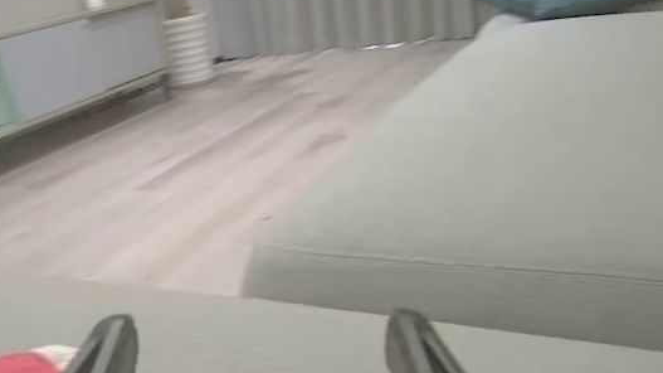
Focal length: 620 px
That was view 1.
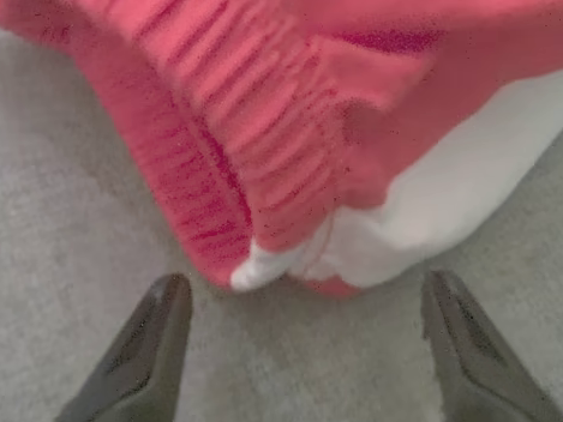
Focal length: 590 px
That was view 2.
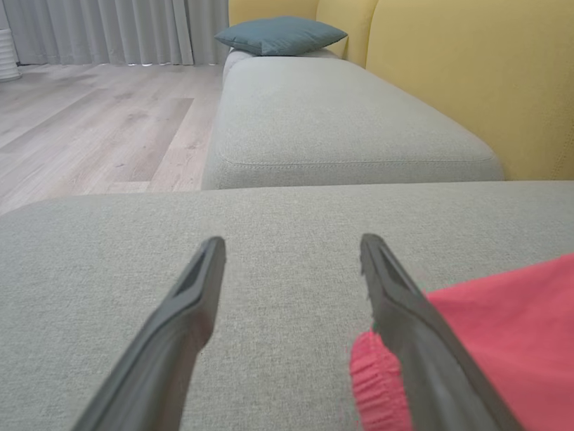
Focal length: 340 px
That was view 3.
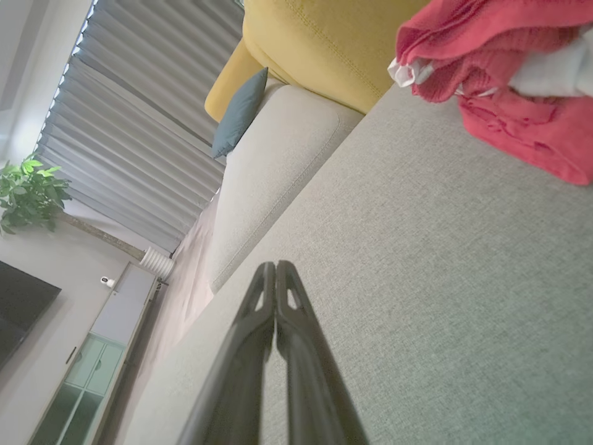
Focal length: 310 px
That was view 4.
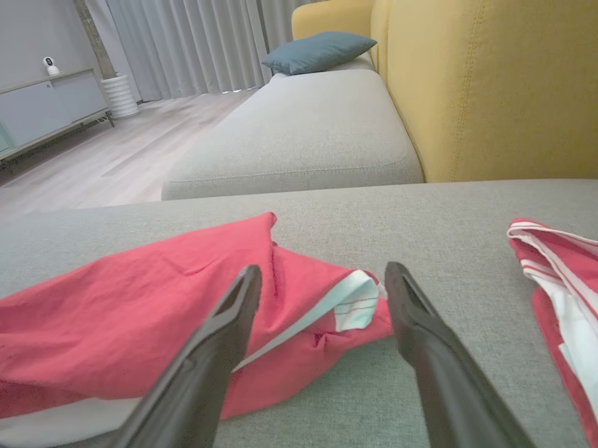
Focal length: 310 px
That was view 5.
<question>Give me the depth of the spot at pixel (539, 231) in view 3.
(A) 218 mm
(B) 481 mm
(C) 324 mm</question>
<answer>C</answer>
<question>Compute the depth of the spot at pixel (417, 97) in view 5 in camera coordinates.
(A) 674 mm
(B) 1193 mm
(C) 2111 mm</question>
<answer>A</answer>
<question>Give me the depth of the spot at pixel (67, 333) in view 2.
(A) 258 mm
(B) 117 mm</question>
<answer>B</answer>
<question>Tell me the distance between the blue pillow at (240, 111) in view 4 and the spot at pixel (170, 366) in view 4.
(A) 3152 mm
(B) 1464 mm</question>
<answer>B</answer>
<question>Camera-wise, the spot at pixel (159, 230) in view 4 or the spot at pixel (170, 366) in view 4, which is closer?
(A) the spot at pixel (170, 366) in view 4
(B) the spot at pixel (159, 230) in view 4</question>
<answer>A</answer>
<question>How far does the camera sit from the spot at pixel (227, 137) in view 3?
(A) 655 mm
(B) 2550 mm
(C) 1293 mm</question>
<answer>A</answer>
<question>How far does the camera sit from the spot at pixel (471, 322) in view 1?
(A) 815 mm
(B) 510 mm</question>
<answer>B</answer>
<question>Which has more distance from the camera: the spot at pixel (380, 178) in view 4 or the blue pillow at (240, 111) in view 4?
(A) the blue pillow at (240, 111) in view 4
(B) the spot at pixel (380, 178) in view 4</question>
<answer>A</answer>
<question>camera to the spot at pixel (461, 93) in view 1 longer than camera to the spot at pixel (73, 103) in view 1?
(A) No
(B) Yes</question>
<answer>A</answer>
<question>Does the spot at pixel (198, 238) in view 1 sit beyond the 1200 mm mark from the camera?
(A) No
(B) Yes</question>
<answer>B</answer>
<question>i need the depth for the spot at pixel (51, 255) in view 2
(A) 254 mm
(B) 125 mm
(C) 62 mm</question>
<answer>B</answer>
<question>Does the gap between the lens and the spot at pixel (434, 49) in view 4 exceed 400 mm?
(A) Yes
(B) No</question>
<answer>B</answer>
